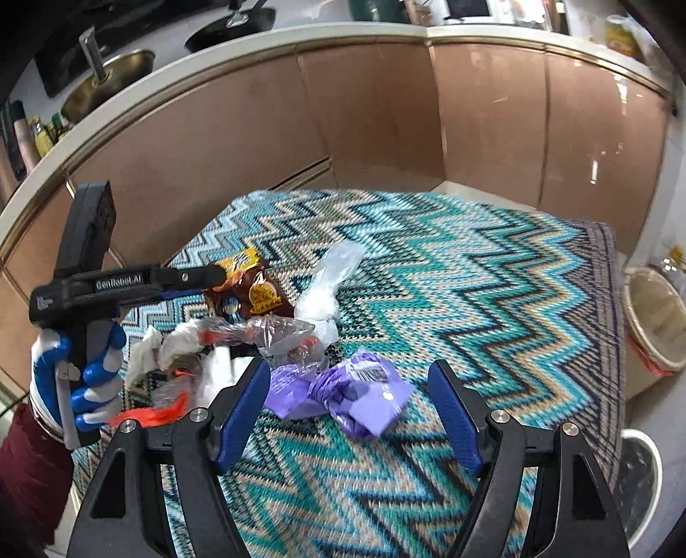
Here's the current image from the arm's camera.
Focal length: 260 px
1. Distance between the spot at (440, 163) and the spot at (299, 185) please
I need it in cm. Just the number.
70.9
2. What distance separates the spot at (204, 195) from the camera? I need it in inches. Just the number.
18.7
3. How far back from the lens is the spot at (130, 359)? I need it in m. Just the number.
0.224
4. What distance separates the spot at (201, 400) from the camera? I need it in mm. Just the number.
164
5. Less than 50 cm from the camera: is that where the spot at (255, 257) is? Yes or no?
yes
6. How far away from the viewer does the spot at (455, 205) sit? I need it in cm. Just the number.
27.3
